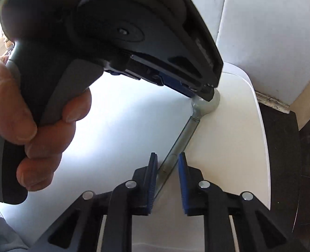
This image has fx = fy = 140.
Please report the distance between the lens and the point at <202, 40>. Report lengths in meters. 0.057 m
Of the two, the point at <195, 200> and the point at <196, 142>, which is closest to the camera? the point at <195, 200>
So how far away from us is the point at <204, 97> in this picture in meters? 0.136 m
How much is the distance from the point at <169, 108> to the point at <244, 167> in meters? 0.106 m
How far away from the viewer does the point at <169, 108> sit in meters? 0.165 m
